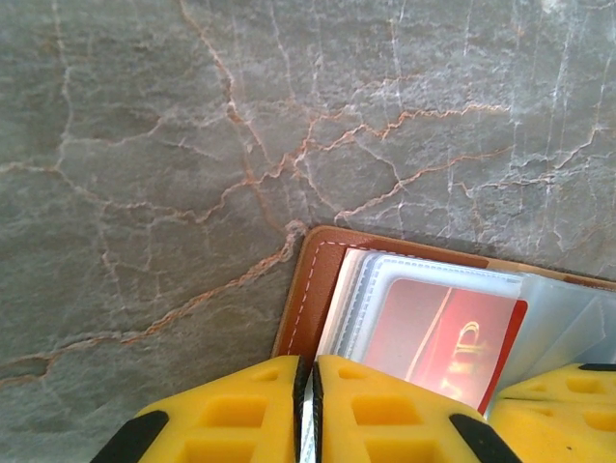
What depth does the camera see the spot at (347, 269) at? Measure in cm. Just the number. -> 9.1
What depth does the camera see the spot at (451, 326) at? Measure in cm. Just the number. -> 10.6
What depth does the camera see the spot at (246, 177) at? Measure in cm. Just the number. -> 7.7
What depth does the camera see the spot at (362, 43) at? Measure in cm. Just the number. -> 7.9
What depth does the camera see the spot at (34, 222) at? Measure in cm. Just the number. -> 6.3
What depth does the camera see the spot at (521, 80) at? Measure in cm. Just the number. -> 10.2
